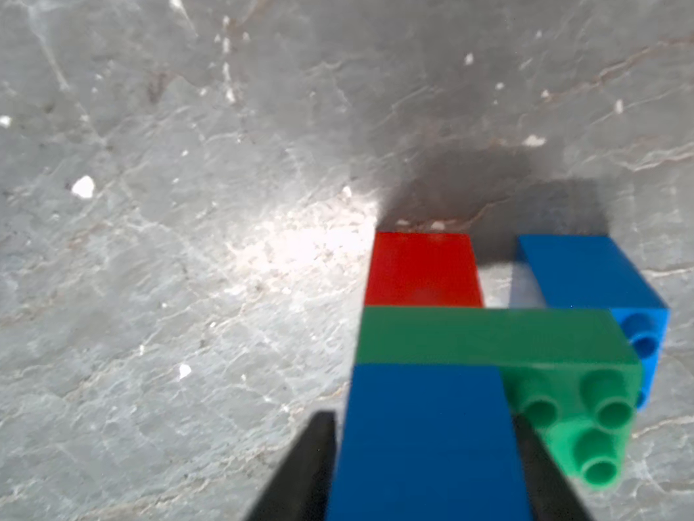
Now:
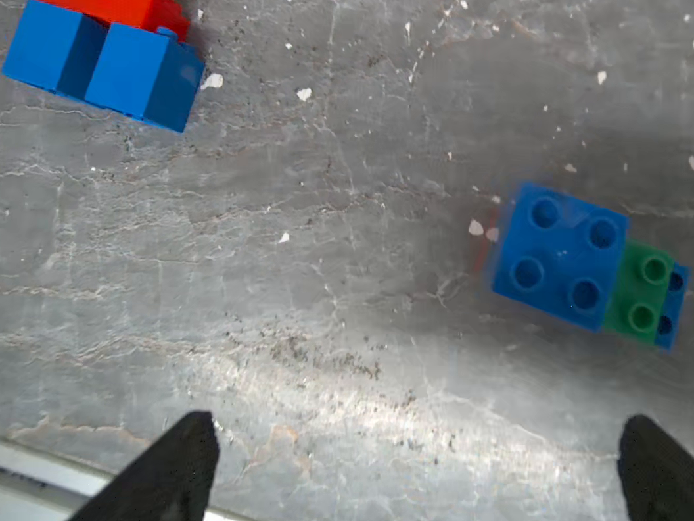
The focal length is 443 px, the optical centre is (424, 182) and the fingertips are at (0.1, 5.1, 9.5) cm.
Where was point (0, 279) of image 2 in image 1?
out of view
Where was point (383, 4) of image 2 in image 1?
out of view
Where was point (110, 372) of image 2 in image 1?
out of view
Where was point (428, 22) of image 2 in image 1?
out of view
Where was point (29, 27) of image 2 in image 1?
out of view
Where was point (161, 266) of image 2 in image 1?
[63, 448]
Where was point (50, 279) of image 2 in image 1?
out of view
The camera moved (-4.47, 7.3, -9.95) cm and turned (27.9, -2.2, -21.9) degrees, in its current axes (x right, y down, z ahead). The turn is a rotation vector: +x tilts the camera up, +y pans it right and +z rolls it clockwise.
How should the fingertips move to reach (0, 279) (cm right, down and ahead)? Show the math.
Same point in image 1: out of view, so can't triangulate
Depth ≈ 23.6 cm
Right of the camera ≈ -22.6 cm
Down from the camera ≈ 4.8 cm
Offset = (right, down, depth) − fingertips = (-22.6, 4.8, 23.6) − (0.1, 5.1, 9.5) = (-22.7, -0.3, 14.1) cm
Between the fingers? no
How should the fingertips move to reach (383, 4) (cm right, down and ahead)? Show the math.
Same point in image 1: out of view, so can't triangulate
Depth ≈ 24.1 cm
Right of the camera ≈ -2.2 cm
Down from the camera ≈ -9.0 cm
Offset = (right, down, depth) − fingertips = (-2.2, -9.0, 24.1) − (0.1, 5.1, 9.5) = (-2.3, -14.1, 14.6) cm
Between the fingers? no
